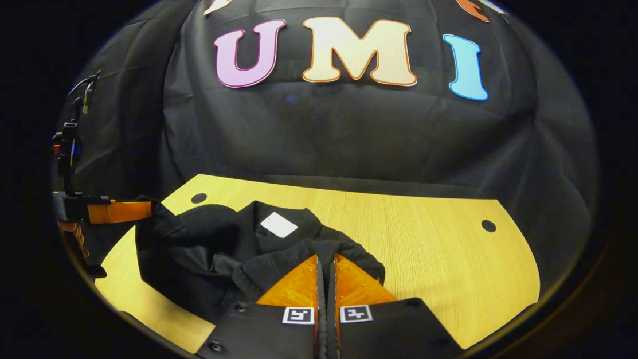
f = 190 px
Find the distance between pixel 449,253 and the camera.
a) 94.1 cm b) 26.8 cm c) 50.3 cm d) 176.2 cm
b
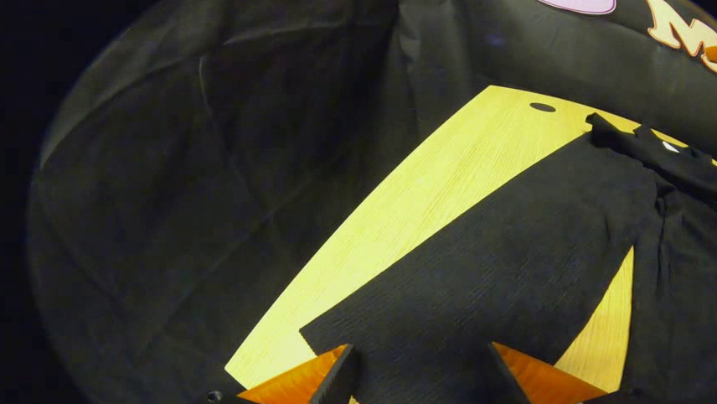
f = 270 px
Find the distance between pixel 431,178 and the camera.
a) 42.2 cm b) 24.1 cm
b
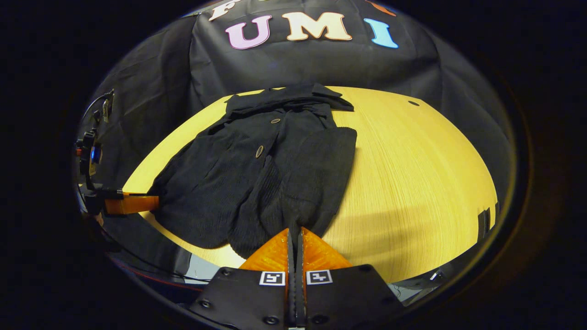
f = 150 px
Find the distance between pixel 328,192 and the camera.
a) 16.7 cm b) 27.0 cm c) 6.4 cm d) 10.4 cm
a
